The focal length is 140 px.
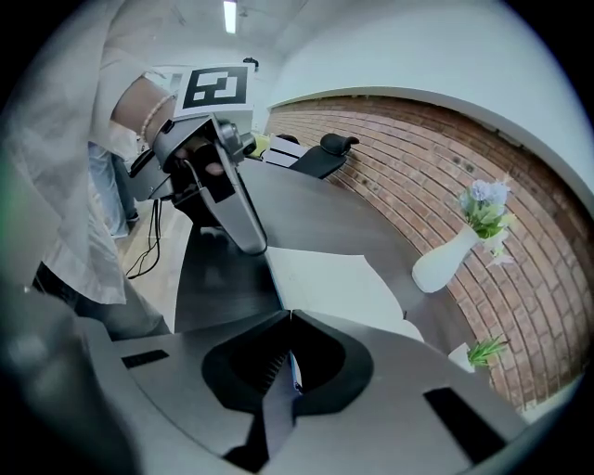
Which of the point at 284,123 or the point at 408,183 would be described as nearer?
the point at 408,183

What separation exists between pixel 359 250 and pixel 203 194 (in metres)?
0.322

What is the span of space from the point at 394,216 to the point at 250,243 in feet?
2.616

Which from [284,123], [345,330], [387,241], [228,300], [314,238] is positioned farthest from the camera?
[284,123]

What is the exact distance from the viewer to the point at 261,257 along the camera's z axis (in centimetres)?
19.3

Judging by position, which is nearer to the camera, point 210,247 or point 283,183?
point 210,247

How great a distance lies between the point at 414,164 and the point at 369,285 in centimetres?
74.7

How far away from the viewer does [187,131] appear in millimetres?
74

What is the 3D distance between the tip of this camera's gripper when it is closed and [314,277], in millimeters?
95

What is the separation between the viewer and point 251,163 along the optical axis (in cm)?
49.9

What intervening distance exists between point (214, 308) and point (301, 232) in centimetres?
20.1

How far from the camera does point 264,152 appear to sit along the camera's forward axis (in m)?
1.151

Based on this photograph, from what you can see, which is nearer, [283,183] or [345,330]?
[345,330]

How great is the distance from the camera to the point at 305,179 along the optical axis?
596 mm

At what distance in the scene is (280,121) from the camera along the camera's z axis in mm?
2318

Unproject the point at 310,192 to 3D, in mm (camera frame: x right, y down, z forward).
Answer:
(59, -173, 478)

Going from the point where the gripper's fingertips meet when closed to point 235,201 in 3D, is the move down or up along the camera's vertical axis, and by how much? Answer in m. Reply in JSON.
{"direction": "up", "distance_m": 0.085}

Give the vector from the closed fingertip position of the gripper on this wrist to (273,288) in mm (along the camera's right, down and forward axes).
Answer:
(-18, 4, 59)

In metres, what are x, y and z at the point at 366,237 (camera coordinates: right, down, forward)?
(0.212, -0.010, 0.383)

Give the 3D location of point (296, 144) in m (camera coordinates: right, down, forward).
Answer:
(0.027, -0.890, 1.133)

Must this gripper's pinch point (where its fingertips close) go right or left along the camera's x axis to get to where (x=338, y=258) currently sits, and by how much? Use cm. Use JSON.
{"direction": "right", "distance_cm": 9.2}

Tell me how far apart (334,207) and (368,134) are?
2.556ft

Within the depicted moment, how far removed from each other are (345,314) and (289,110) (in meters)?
3.044

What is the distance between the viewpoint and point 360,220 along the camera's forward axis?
0.475 meters

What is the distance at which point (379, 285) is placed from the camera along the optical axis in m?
0.242

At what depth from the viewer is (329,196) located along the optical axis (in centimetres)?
54.2

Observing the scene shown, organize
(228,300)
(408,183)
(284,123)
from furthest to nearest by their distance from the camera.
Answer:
(284,123)
(408,183)
(228,300)
